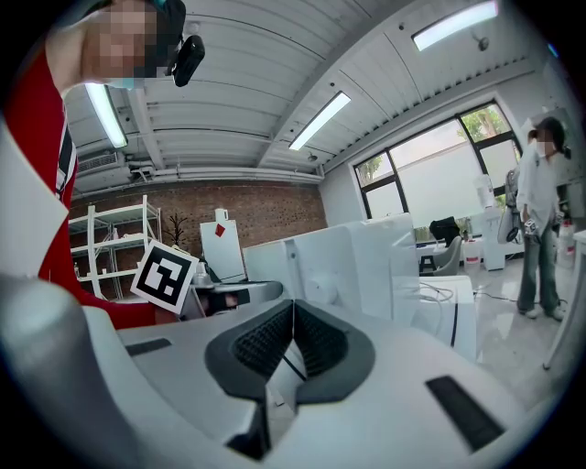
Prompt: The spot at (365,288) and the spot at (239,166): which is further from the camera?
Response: The spot at (239,166)

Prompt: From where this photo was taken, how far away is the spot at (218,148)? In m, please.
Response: 2.09 metres

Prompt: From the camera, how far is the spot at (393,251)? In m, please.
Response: 0.17 metres

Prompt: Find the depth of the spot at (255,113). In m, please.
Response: 1.59 metres

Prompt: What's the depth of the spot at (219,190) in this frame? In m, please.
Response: 2.53 metres

